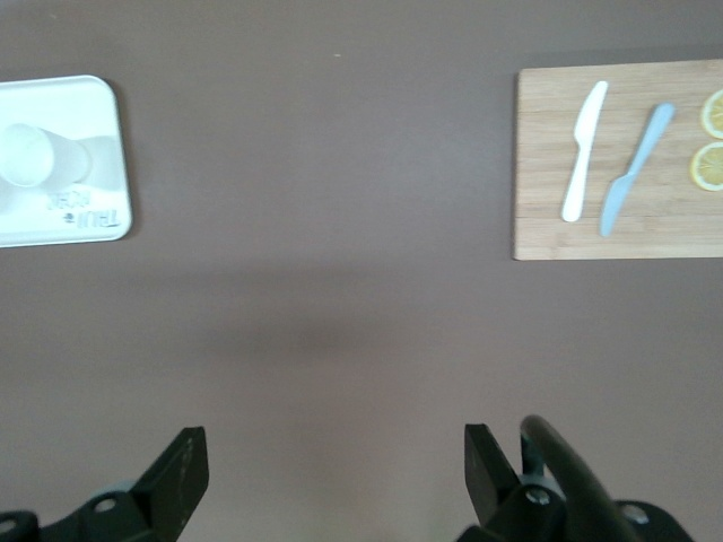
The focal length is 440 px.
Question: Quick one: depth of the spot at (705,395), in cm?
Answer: 59.0

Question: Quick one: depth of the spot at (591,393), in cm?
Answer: 60.1

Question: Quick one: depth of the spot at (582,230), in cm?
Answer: 55.8

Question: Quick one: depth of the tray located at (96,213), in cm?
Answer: 61.1

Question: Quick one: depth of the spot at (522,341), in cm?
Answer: 59.7

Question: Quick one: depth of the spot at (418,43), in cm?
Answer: 55.1

